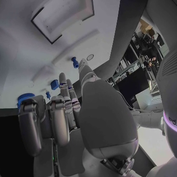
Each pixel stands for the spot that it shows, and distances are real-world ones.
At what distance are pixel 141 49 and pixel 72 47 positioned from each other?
2811 millimetres

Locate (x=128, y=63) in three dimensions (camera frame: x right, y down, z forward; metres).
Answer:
(0.960, -0.484, 1.344)

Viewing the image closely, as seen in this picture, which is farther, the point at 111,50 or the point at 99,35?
the point at 111,50

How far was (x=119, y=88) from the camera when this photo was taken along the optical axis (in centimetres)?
138.7

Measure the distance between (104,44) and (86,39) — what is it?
0.233 ft

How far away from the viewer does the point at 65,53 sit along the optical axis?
0.120 m

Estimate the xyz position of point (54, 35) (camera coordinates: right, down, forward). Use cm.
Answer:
(-4.4, -5.5, 6.6)

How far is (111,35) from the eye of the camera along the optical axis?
0.144 metres

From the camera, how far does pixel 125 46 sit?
0.238 meters

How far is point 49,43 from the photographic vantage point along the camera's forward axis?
0.086 meters

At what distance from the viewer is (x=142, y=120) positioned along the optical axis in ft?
1.135

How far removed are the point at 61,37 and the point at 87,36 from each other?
0.052 meters

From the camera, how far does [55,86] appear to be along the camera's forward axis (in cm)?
16.9

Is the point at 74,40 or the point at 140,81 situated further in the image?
the point at 140,81

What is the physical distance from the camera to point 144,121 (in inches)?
13.15

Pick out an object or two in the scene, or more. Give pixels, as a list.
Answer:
- board [18,40]

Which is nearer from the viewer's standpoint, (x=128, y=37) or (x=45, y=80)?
(x=45, y=80)

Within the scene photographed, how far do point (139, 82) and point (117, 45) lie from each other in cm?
126.9
